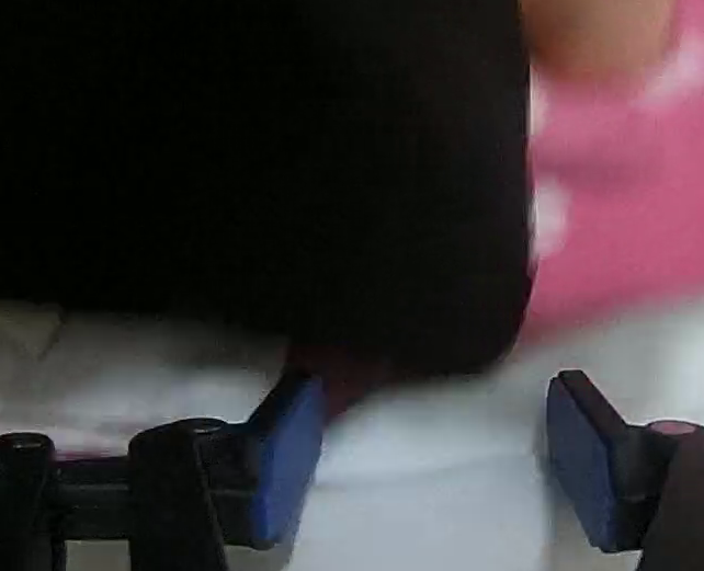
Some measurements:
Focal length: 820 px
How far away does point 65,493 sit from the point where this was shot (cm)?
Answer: Approximately 8.9cm.
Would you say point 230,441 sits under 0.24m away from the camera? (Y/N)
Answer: Y
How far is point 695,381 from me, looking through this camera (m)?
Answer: It's 0.208m away.
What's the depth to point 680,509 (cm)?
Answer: That's 7.8cm.
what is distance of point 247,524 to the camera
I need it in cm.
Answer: About 10.3cm.
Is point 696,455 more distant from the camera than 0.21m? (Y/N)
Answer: N
